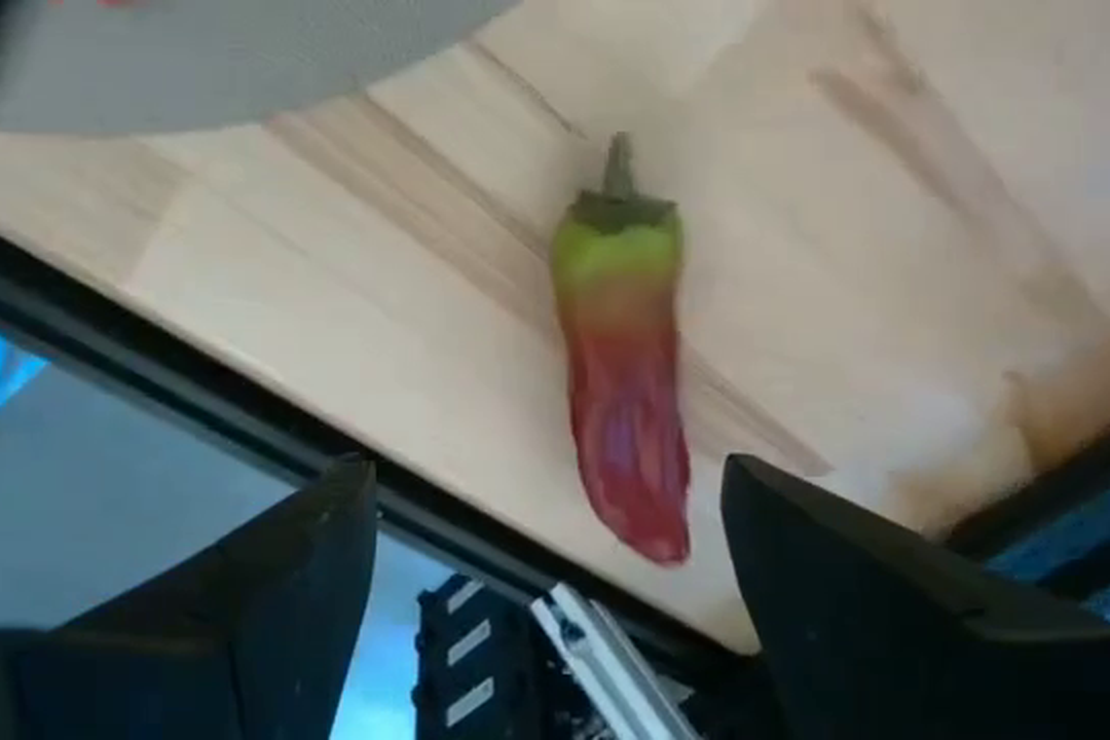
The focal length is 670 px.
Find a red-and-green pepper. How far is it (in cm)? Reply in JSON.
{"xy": [625, 360], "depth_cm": 17.6}
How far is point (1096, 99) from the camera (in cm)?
16.6
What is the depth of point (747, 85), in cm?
16.3
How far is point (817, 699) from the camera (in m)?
0.082
